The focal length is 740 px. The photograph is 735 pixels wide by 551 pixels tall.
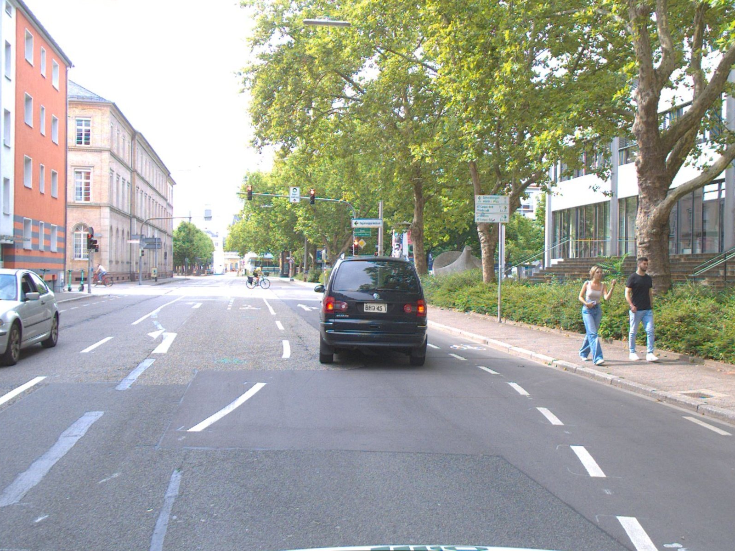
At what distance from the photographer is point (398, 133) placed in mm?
33722

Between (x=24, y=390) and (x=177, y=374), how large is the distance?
2.03 meters

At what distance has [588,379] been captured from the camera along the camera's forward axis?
11242 mm

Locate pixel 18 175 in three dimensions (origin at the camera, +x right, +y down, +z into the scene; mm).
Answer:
(-15485, -4241, 33391)

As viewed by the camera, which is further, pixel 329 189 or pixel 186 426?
pixel 329 189

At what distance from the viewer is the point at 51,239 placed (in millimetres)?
39371

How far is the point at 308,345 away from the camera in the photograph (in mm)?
14907

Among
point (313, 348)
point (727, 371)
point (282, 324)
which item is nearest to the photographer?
point (727, 371)

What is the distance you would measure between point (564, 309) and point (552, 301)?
0.65 metres

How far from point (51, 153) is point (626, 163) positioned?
3075 cm

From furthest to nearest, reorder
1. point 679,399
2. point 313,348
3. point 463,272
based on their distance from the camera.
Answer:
1. point 463,272
2. point 313,348
3. point 679,399

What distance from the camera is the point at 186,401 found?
337 inches

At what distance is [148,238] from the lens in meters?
75.3

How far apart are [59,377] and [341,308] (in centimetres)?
400

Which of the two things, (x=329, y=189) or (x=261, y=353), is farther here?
(x=329, y=189)

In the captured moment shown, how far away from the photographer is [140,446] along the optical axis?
6420 millimetres

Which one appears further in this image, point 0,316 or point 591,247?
point 591,247

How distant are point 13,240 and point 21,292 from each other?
20.3m

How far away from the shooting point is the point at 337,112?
38.7 m

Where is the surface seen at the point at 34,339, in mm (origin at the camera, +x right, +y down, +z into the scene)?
(-5614, 1030, 12697)

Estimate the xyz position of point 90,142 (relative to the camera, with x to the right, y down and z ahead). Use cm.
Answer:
(-2173, -994, 5884)

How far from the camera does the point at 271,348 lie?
14381mm

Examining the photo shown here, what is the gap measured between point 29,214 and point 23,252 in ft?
6.54
